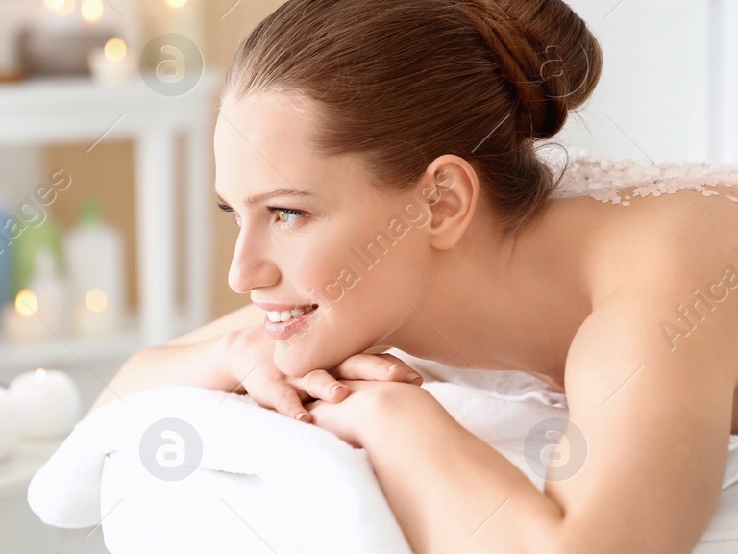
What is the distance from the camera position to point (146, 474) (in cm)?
101

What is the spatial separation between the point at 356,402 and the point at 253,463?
0.09 metres

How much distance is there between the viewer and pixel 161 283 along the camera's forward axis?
2.90m

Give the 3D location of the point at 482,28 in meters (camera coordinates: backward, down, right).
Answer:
(-1.09, -0.19, 0.09)

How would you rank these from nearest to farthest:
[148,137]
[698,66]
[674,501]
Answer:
[674,501] → [148,137] → [698,66]

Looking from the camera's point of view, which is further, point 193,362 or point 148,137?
point 148,137

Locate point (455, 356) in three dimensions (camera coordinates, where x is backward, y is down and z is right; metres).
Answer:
(-1.20, 0.07, 0.07)

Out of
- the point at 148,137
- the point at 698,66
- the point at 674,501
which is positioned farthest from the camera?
the point at 698,66

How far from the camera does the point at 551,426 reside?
1093 mm

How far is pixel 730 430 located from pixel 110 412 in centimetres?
45

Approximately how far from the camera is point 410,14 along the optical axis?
1062mm

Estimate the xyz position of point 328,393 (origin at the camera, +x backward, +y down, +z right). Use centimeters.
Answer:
(-104, 8, -3)

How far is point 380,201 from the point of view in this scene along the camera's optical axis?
3.45 ft

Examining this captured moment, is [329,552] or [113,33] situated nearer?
[329,552]

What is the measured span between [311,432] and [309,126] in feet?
0.74

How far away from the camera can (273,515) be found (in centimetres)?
91

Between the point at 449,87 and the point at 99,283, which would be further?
the point at 99,283

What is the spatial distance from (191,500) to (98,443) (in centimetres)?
13

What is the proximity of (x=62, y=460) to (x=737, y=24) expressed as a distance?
253 cm

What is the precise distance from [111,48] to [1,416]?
1537 mm

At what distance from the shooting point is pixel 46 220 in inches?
119

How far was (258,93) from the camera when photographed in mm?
1052

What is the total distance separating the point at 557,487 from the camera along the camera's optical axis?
88 centimetres
